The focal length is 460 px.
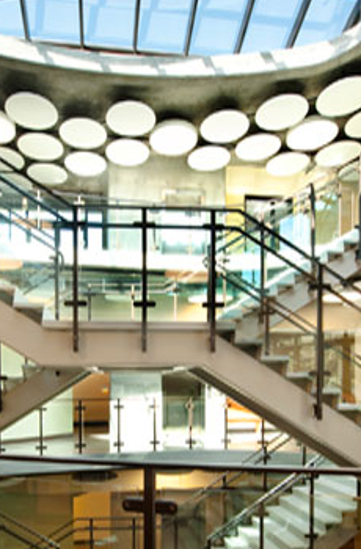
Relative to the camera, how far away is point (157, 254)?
473 cm

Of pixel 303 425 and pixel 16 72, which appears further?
pixel 16 72

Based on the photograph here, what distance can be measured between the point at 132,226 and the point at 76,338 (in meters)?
1.15

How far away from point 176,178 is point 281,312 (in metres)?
6.33

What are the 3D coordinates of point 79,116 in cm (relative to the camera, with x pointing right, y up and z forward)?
(-187, 282, 866)

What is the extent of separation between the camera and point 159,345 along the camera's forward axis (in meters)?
4.34

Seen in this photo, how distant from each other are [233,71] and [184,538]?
7.74m

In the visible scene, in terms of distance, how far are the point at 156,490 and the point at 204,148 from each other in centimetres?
864

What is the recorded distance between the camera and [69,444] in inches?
308

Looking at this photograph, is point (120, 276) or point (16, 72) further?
point (16, 72)

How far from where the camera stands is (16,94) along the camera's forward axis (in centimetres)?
777

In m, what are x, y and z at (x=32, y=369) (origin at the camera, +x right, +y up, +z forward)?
(-1.93, -1.24, 5.73)

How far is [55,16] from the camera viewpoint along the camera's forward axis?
8.22 metres

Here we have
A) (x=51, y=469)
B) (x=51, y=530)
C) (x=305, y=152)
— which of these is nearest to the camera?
(x=51, y=469)

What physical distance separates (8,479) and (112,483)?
22.0 inches

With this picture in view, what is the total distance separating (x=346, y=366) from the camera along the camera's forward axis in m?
4.89

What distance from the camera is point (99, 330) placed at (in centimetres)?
428

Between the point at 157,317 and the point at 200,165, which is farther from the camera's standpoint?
the point at 200,165

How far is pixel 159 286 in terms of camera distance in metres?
4.72

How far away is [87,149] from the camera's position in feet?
30.1

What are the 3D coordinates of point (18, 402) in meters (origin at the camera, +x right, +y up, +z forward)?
(-2.10, -1.65, 5.62)

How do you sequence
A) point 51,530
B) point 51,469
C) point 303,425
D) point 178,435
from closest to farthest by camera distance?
point 51,469
point 51,530
point 303,425
point 178,435

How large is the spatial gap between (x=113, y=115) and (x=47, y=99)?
1.14m
